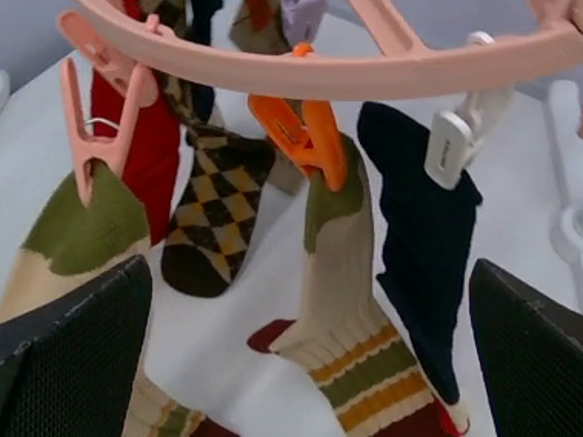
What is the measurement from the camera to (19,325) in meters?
0.102

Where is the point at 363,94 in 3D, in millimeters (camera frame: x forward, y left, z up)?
(191, -23, 40)

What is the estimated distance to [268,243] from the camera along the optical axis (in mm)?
552

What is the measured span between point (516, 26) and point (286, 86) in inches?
19.50

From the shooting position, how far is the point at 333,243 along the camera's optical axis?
0.315 meters

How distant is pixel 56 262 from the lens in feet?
0.804

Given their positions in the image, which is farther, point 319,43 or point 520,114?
point 319,43

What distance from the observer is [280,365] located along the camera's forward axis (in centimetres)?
48.6

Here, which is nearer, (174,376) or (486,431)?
(486,431)

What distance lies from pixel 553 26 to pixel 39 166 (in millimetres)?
559

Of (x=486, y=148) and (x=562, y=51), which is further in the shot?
(x=486, y=148)

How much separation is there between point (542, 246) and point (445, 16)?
0.286 metres

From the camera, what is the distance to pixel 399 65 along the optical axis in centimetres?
18.0

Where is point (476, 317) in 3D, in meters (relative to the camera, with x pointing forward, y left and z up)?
(0.143, -0.044, -0.024)

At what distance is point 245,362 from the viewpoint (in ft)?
1.604

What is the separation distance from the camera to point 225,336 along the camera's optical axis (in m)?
0.503

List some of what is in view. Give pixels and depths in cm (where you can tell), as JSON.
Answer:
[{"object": "striped sock", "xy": [356, 356]}, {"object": "navy sock", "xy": [425, 248]}, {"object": "tan sock", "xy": [79, 237], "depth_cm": 24.5}, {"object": "red sock", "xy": [149, 160], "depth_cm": 45.5}, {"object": "pink clip", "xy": [99, 151]}, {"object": "argyle sock", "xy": [217, 208], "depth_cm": 52.4}]

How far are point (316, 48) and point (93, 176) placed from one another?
0.504m
